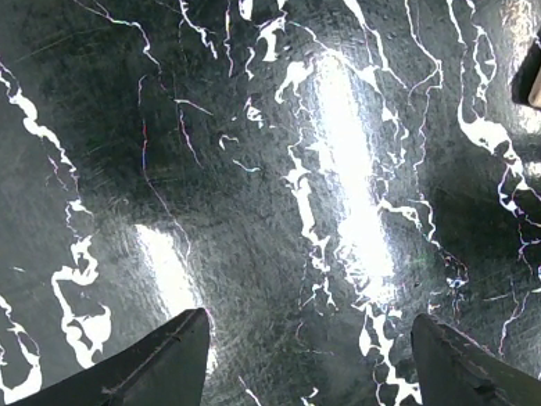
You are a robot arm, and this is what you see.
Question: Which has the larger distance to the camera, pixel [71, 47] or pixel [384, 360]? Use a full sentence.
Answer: Between pixel [71, 47] and pixel [384, 360], the greater distance from the camera belongs to pixel [384, 360].

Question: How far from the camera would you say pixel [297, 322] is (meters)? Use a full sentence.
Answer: The depth of pixel [297, 322] is 0.279 metres.

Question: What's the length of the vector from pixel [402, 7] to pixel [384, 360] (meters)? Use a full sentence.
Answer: Pixel [384, 360] lies at a distance from pixel [402, 7] of about 0.182 metres.

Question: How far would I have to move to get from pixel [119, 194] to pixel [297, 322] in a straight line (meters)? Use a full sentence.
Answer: From pixel [119, 194] to pixel [297, 322] it is 0.108 metres.

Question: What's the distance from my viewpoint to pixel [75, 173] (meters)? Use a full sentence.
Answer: The camera is separated from pixel [75, 173] by 0.245 metres.

